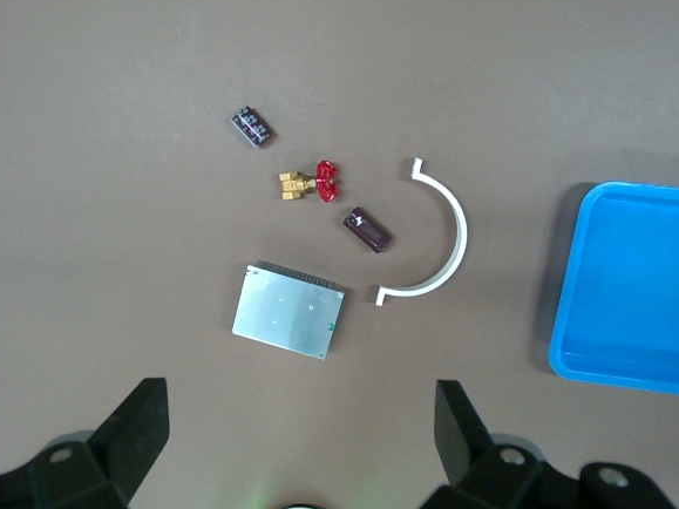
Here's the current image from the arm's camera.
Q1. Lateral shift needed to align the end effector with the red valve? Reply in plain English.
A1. The side-to-side move that centers the gripper on the red valve is 0.007 metres to the right.

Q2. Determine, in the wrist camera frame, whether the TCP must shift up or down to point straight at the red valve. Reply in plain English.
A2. Per the wrist feed, pointing the jaws at the red valve needs a move up.

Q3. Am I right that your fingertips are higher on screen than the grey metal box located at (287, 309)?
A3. No.

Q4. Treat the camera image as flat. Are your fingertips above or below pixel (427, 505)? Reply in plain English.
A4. The fingertips appear above pixel (427, 505) in the camera image.

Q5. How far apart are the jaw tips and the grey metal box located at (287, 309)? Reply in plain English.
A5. The gap between the jaw tips and the grey metal box is about 0.435 metres.

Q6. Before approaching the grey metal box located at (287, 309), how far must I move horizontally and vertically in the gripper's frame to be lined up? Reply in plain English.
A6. To line the gripper up with the grey metal box located at (287, 309) in its own frame, it should move 0.045 metres to the left and 0.075 metres down.

